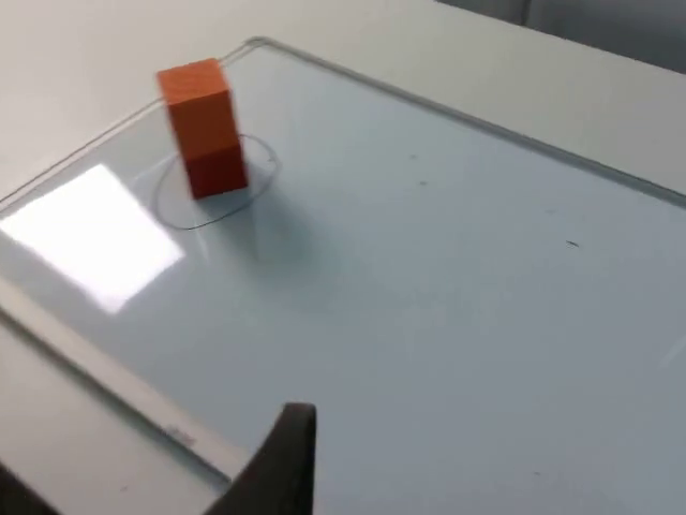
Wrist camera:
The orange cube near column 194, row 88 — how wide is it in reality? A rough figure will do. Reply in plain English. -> The real-world width of the orange cube near column 194, row 88 is close to 46 millimetres.
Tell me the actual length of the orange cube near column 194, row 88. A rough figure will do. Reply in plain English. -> At full length, the orange cube near column 194, row 88 measures close to 106 millimetres.
